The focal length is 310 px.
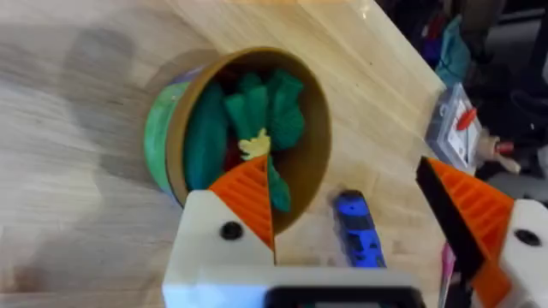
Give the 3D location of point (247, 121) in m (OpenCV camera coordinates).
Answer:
(-0.016, -0.024, 0.213)

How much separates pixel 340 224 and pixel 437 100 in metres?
0.36

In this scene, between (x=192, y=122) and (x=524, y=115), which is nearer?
(x=192, y=122)

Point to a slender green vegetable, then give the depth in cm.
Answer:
(205,128), 19.2 cm

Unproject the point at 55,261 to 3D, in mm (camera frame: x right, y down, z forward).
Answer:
(-159, 77, 229)

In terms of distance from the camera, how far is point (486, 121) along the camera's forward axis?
151.6cm

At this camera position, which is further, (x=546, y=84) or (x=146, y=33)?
(x=546, y=84)

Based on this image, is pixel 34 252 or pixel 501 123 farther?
pixel 501 123

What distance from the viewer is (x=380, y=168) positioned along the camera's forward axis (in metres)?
0.52

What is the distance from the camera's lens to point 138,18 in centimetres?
24.3

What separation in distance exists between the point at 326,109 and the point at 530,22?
11.162 ft

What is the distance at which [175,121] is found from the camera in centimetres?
17.9

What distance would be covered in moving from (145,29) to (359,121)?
12.42 inches

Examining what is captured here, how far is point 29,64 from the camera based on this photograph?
0.20 metres

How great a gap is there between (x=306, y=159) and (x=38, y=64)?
0.686 ft

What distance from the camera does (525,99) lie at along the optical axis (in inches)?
52.51

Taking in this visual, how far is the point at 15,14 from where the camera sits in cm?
19.6

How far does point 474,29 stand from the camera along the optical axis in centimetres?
215.7
